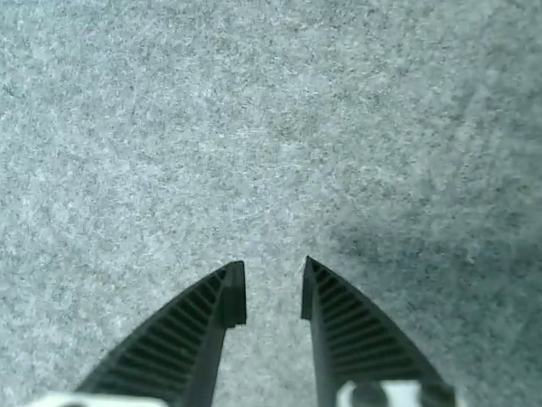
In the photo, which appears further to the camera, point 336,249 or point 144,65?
point 144,65

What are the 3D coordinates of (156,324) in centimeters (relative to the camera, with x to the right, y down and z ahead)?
(-2.7, 2.9, 9.8)

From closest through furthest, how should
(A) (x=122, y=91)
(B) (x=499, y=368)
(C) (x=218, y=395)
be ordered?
(B) (x=499, y=368), (C) (x=218, y=395), (A) (x=122, y=91)

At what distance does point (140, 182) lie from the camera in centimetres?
19.7

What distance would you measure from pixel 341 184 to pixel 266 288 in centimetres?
5.6

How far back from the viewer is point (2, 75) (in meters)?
0.220

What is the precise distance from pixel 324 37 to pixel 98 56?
11.4cm

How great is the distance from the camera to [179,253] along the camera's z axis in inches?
7.49

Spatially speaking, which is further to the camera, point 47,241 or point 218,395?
point 47,241

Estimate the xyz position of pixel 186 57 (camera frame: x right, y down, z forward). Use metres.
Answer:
(-0.040, -0.070, 0.195)

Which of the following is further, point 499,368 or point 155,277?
point 155,277

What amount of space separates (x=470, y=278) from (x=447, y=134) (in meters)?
0.058

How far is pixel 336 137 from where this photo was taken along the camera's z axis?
6.92 inches

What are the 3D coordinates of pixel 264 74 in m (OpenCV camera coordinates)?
(-0.003, -0.059, 0.185)

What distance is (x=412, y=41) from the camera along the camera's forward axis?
6.71 inches

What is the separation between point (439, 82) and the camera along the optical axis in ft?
0.549

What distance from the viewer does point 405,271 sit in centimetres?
16.6

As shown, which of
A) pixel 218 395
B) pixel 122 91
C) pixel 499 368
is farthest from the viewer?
pixel 122 91

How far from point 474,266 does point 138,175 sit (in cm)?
15.3

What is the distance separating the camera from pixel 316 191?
17.6 cm

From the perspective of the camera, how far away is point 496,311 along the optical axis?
15.8cm

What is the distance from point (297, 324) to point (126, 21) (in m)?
0.168

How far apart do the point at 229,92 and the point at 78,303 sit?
12.7 cm
